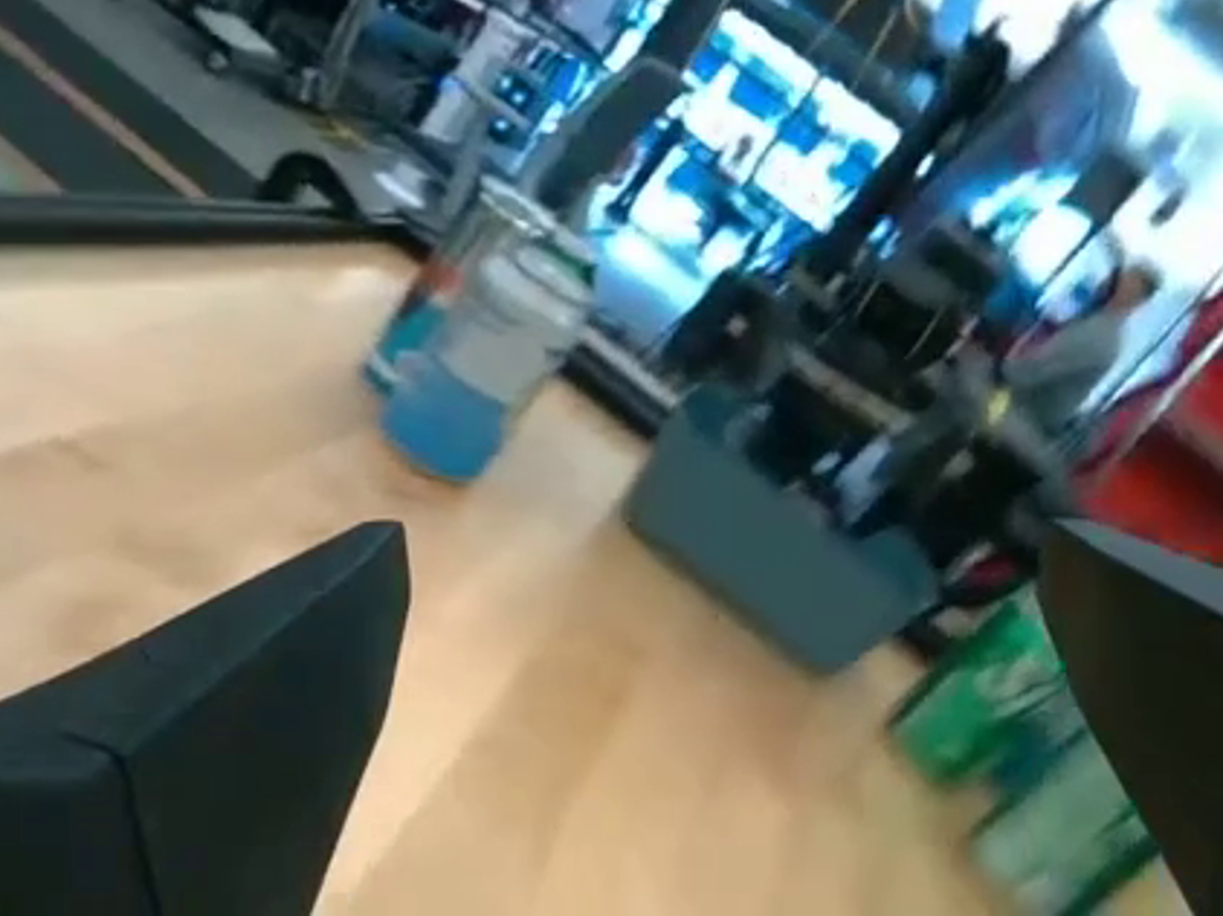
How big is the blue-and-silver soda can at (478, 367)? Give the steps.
Real size: about 15.8 cm
Edge pixels: (415, 462), (568, 233)
Size in pixels = sqrt((568 - 415)^2 + (462 - 233)^2) = 275 px
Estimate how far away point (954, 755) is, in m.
0.568
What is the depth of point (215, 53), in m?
4.302
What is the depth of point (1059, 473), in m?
1.321
